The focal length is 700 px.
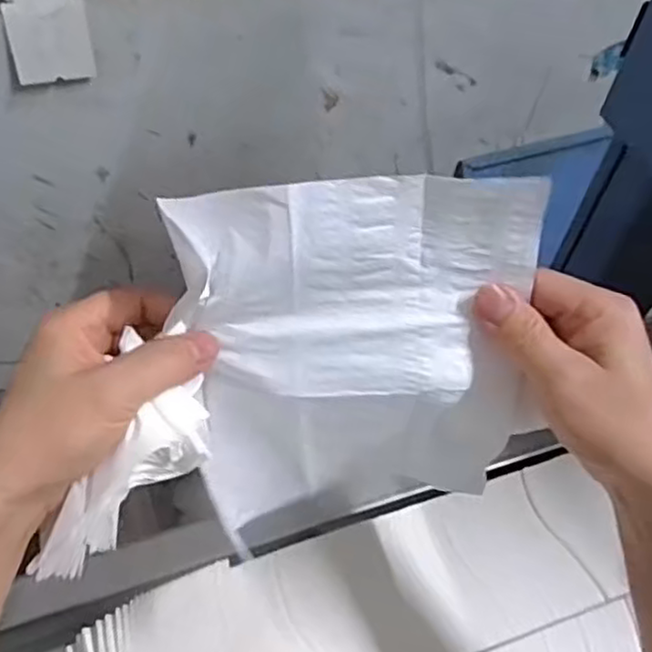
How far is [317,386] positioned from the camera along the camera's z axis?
35.9 cm

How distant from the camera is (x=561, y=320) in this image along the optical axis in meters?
0.343

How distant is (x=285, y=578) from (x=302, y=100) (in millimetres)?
828

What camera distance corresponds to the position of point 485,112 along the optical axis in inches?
50.71

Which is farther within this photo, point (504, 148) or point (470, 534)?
point (504, 148)

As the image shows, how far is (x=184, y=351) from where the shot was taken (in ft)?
1.104

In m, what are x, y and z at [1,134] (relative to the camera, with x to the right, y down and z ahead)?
(-0.468, -0.276, 1.003)

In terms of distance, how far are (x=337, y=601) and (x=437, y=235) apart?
0.977 ft

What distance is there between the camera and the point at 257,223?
0.320 metres

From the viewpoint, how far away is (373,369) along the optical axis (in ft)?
1.175

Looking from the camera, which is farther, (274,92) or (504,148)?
(504,148)

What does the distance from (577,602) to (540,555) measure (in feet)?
0.135

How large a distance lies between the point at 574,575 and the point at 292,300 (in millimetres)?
331

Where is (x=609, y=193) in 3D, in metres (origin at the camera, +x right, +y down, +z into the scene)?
(0.288, -0.135, 0.707)

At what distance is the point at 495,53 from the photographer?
3.917 feet

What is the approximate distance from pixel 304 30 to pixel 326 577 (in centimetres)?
82.2

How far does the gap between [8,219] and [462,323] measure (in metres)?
0.984

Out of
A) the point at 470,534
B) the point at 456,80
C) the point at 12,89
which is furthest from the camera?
the point at 456,80

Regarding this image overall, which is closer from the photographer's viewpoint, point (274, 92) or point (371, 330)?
point (371, 330)

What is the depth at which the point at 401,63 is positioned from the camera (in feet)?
3.691

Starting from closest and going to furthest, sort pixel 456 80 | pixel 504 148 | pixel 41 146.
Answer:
pixel 41 146, pixel 456 80, pixel 504 148

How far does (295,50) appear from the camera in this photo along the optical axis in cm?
106.0

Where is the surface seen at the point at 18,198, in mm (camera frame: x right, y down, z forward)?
(-488, -203, 1105)
